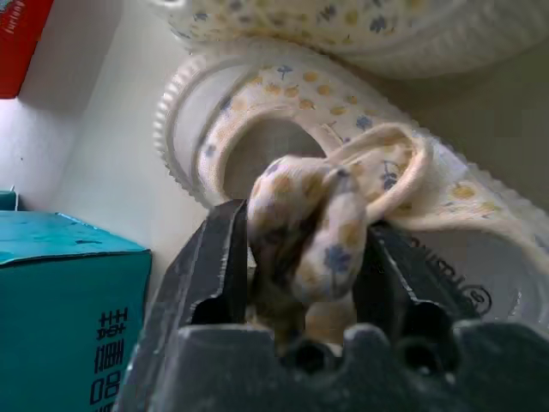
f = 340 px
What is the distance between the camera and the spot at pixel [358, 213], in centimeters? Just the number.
7.8
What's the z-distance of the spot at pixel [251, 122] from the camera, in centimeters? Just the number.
11.0
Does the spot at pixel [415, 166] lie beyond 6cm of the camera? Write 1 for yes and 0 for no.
1
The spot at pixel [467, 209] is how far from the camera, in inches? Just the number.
3.4
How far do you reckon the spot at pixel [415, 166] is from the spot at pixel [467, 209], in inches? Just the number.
0.7
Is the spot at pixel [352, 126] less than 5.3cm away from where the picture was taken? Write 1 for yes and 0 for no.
0
